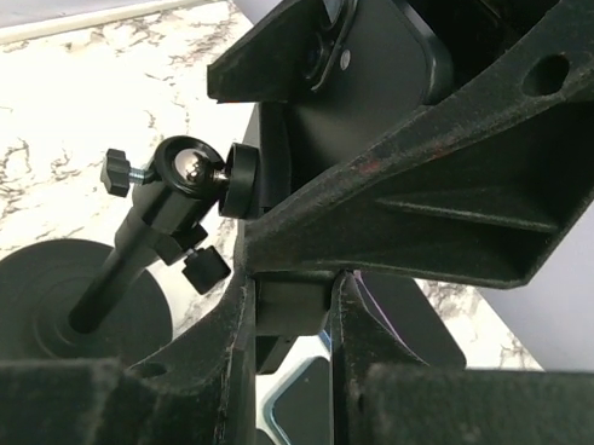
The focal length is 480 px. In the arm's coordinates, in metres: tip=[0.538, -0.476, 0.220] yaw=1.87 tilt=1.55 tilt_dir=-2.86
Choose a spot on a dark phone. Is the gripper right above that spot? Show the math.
Dark phone: pixel (378, 64)
Going straight down, the gripper lands at: (299, 281)
Offset right in the picture ≈ -0.017 m, ignoring height (the point only appears right of the landing spot because of the viewpoint)
Offset up in the picture ≈ 0.033 m
Picture right, in the arm's axes = (cos(yaw), sin(yaw)) = (cos(1.87), sin(1.87)) = (-0.295, 0.956)
Picture up, in the arm's axes = (-sin(yaw), cos(yaw)) = (-0.956, -0.295)
Move = offset right * picture right + offset up * picture up = -0.017 * (-0.295, 0.956) + 0.033 * (-0.956, -0.295) = (-0.027, -0.026) m
Goal = tip + move = (0.538, -0.476) + (-0.027, -0.026) = (0.511, -0.502) m
Length of the move = sqrt((-0.027)^2 + (-0.026)^2) = 0.037 m
Lined up (within 0.02 m)? 0.037 >= 0.02, so no
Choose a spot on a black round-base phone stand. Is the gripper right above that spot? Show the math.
Black round-base phone stand: pixel (63, 298)
Going straight down, the gripper lands at: (299, 281)
Offset right in the picture ≈ -0.046 m
Offset up in the picture ≈ 0.056 m, ignoring height (the point only appears below the landing spot because of the viewpoint)
Picture right, in the arm's axes = (cos(yaw), sin(yaw)) = (cos(1.87), sin(1.87)) = (-0.295, 0.956)
Picture up, in the arm's axes = (-sin(yaw), cos(yaw)) = (-0.956, -0.295)
Move = offset right * picture right + offset up * picture up = -0.046 * (-0.295, 0.956) + 0.056 * (-0.956, -0.295) = (-0.040, -0.060) m
Goal = tip + move = (0.538, -0.476) + (-0.040, -0.060) = (0.498, -0.536) m
Length of the move = sqrt((-0.040)^2 + (-0.060)^2) = 0.072 m
Lined up (within 0.02 m)? 0.072 >= 0.02, so no
